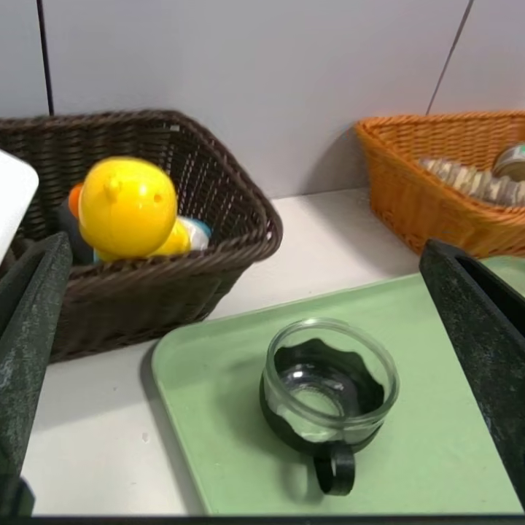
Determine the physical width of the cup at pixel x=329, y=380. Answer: 69 millimetres
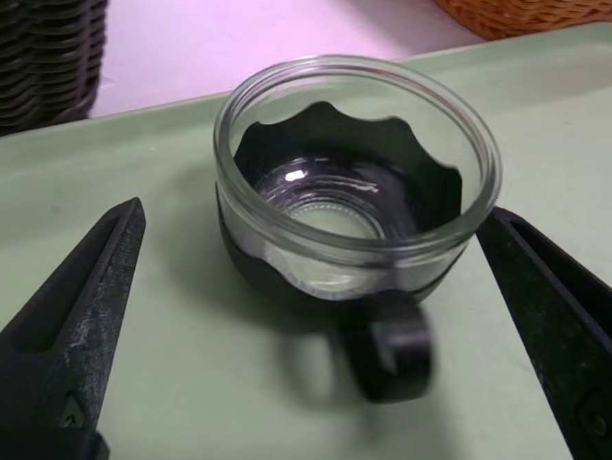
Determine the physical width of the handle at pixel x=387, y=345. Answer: 25 millimetres
